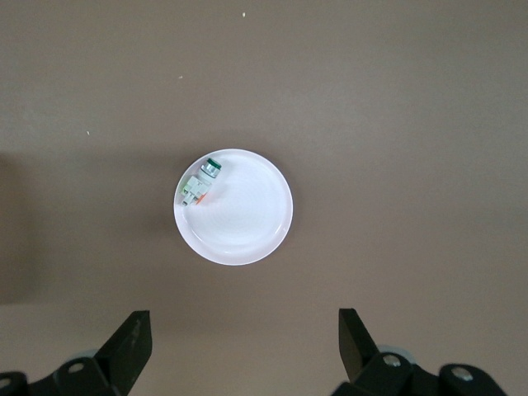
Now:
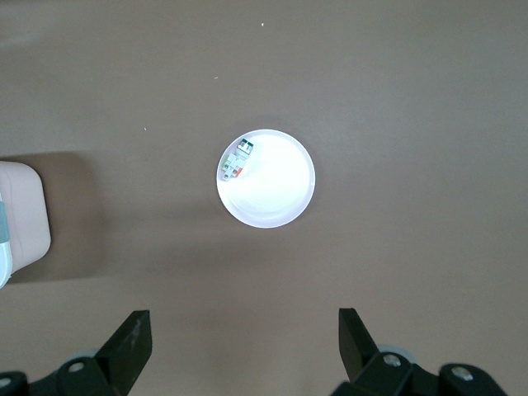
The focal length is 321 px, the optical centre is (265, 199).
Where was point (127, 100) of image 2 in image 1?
[65, 94]
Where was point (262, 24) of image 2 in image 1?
[244, 14]
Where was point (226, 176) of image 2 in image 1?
[185, 204]
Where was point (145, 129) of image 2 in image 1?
[88, 133]
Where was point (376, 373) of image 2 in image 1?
on the gripper
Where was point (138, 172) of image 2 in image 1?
[78, 185]
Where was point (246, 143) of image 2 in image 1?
[211, 165]
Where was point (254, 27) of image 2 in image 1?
[232, 17]
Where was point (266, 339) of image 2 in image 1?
[221, 381]
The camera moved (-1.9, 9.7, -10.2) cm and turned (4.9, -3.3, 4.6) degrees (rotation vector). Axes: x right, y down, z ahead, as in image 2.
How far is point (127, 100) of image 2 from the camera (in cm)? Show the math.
Same point in image 1: (65, 94)
Lens distortion: small
Corrected for the turn = (65, 94) rotated by (-4.9, 3.3, -4.6) degrees = (87, 141)
Shift in y = 141 - 100 = 41 px
Pixels from centre = 141 - 199 = -58 px
Depth = (focal length * move down - pixels from centre * move ahead) / shift = (321 * 9.7 - (-58) * (-10.2)) / 41 = (3113.7 - 591.6) / 41 = 2522.1 / 41 = 61.5 cm
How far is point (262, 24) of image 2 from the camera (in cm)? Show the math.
Same point in image 1: (244, 14)
Lens distortion: small
Corrected for the turn = (244, 14) rotated by (-4.9, 3.3, -4.6) degrees = (250, 51)
Shift in y = 51 - 24 = 27 px
Pixels from centre = 51 - 199 = -148 px
Depth = (focal length * move down - pixels from centre * move ahead) / shift = (321 * 9.7 - (-148) * (-10.2)) / 27 = (3113.7 - 1509.6) / 27 = 1604.1 / 27 = 59.4 cm
